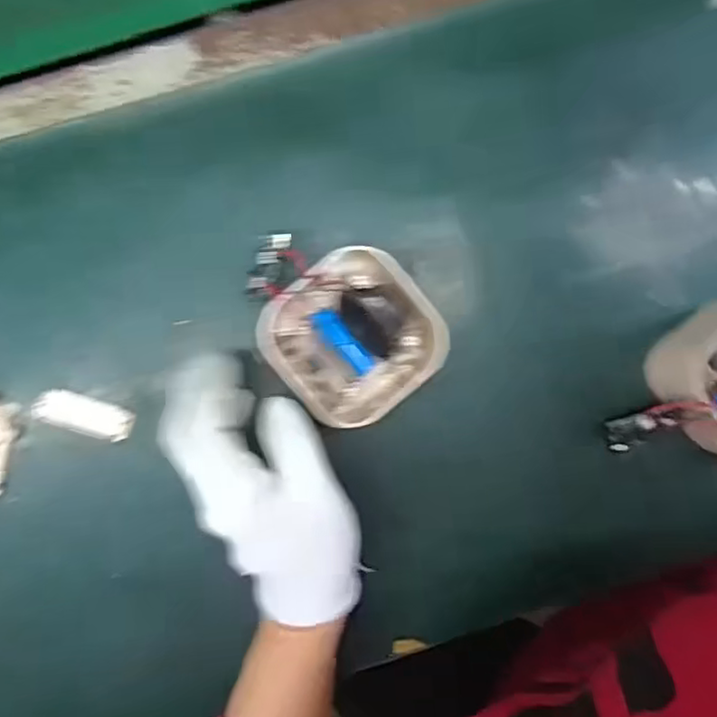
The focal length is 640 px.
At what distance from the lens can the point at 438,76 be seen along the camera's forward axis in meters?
0.41

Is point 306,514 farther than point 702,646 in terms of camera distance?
Yes

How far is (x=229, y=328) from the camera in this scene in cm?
41.8

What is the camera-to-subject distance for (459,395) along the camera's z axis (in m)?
0.44

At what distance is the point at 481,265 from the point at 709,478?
19.8 centimetres

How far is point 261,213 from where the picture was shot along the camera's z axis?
0.41 metres

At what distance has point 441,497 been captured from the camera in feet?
1.44

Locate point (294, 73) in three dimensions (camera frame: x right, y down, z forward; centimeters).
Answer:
(-4.2, -18.9, 40.6)

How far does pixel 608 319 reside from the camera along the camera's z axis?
433 millimetres

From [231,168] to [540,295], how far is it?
221 mm

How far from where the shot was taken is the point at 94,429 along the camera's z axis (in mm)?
411

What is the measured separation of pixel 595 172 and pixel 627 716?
12.13 inches

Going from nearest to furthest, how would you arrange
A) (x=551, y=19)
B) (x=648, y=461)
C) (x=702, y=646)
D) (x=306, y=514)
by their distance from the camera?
(x=702, y=646) < (x=306, y=514) < (x=551, y=19) < (x=648, y=461)

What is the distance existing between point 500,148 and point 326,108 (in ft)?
0.39

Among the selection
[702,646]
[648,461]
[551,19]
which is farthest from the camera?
[648,461]

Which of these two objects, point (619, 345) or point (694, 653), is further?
point (619, 345)

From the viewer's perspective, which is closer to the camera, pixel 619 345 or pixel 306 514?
pixel 306 514

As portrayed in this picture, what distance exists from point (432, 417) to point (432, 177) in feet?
0.53

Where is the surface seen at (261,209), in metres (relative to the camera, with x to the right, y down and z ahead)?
(-0.064, -0.100, 0.414)

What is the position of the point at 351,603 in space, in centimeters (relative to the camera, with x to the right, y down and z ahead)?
(-0.5, 12.7, 35.4)

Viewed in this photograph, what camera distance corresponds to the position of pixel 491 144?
42.2 centimetres

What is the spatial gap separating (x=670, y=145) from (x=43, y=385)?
444mm

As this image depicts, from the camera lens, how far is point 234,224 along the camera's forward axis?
0.41m
